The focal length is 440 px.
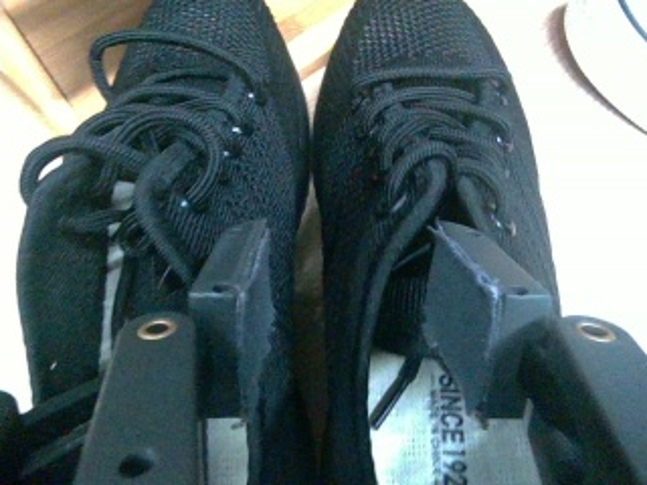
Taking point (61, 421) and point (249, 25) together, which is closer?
point (61, 421)

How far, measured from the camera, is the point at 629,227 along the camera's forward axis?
0.212 meters

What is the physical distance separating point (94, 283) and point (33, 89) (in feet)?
0.660

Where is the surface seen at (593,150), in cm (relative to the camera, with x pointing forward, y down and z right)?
(22.8, -4.7, 13.8)

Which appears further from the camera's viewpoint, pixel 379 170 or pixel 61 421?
pixel 379 170

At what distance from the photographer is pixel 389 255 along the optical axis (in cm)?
10.3

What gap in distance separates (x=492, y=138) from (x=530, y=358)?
0.272 ft

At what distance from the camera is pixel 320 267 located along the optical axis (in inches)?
8.39

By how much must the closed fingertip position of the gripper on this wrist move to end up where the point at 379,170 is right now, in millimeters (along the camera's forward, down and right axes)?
(10, -28, 10)

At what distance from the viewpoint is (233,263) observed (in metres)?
0.082

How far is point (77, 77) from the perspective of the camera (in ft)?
0.835

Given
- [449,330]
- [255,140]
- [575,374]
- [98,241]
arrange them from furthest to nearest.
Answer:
[255,140], [98,241], [449,330], [575,374]

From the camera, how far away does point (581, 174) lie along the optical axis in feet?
0.732

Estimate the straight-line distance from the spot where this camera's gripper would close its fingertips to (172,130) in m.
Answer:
0.064

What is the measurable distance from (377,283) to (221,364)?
0.141 ft

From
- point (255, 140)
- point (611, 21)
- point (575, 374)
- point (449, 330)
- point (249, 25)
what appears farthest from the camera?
point (611, 21)

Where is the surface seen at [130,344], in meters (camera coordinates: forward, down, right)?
(0.065, 0.015, -0.029)

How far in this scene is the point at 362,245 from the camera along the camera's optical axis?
119 mm

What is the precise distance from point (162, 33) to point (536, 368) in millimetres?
158

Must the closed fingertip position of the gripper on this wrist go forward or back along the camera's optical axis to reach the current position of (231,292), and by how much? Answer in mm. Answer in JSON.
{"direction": "back", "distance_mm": 41}

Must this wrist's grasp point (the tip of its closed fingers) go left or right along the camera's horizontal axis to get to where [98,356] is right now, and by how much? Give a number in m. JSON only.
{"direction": "left", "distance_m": 0.062}

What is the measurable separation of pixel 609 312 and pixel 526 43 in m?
0.156

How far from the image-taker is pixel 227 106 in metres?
0.147

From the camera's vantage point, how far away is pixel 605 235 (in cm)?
21.2

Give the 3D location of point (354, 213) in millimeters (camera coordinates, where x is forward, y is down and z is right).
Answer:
(135, -9, 9)

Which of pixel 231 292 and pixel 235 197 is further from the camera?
pixel 235 197

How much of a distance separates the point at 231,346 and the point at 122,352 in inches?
0.67
